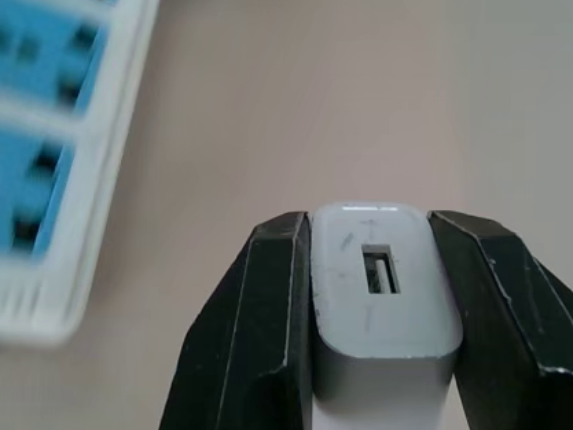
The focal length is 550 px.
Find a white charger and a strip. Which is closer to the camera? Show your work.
White charger: pixel (371, 289), depth ≈ 8.4 cm
Strip: pixel (11, 109), depth ≈ 15.5 cm
Comparison: 8.4 < 15.5
Closer to the camera: white charger
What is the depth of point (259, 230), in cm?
8.5
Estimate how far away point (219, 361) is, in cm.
6.1
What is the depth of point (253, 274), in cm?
7.2
